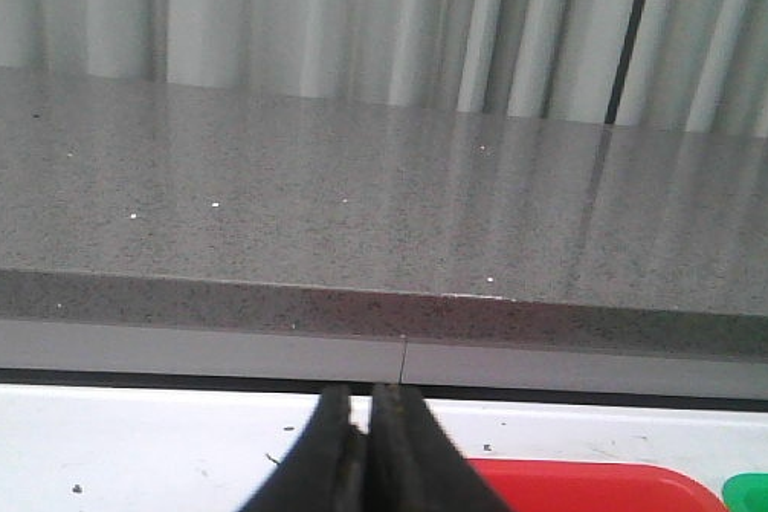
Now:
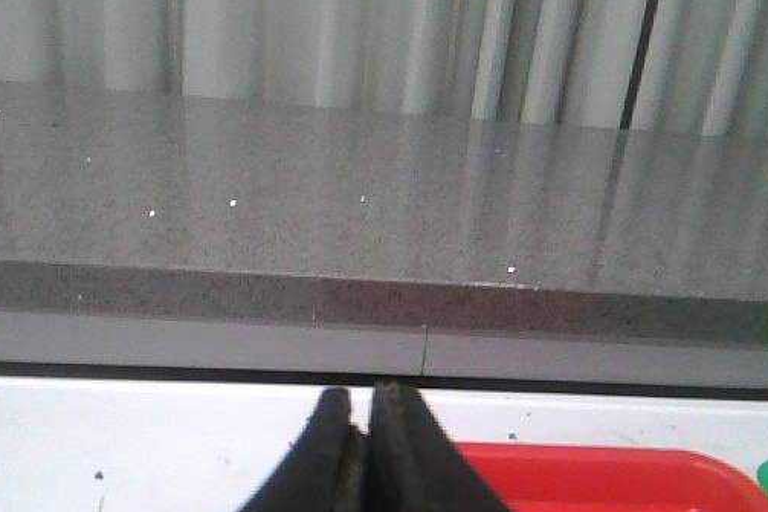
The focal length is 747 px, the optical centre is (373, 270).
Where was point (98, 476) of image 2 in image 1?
[76, 489]
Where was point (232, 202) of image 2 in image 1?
[215, 204]
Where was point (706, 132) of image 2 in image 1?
[690, 128]
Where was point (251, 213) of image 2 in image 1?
[233, 216]
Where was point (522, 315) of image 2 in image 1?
[499, 327]
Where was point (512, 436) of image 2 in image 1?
[486, 447]
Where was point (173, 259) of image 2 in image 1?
[152, 267]
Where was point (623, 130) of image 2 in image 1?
[608, 126]
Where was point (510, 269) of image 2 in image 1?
[489, 279]
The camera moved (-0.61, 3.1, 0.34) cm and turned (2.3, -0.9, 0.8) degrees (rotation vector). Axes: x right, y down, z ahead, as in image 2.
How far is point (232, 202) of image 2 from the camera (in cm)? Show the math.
Match in image 1: (215, 204)
Lens distortion: small
Corrected for the turn = (215, 204) rotated by (-2.3, 0.9, -0.8) degrees = (227, 236)
Shift in y = 236 - 202 = 34 px
Pixels from centre = 236 - 270 = -34 px
Depth = (focal length · move down - pixels from centre · move ahead) / shift = (747 · 3.1 - (-34) · 0.34) / 34 = (2315.7 - (-11.56)) / 34 = 2327.26 / 34 = 68.4 cm
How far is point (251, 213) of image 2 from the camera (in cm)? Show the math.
Match in image 1: (233, 216)
Lens distortion: small
Corrected for the turn = (233, 216) rotated by (-2.3, 0.9, -0.8) degrees = (245, 248)
Shift in y = 248 - 213 = 35 px
Pixels from centre = 248 - 270 = -22 px
Depth = (focal length · move down - pixels from centre · move ahead) / shift = (747 · 3.1 - (-22) · 0.34) / 35 = (2315.7 - (-7.48)) / 35 = 2323.18 / 35 = 66.4 cm
